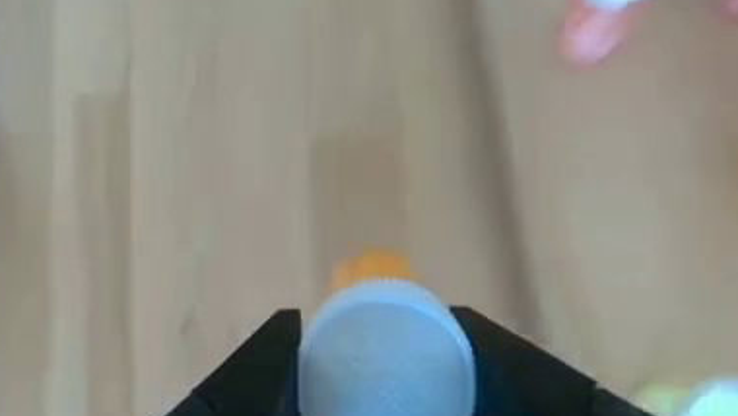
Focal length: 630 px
(1) Is the point at <397, 18> more distant from the camera than 40 cm? Write 1 for yes and 0 for no.
Solution: 0
(2) the camera and the point at <616, 255> less than 50 cm apart? Write 1 for yes and 0 for no.
Solution: 1
(3) For this image, determine the depth of the point at <201, 374>.
Solution: ~29.4 cm
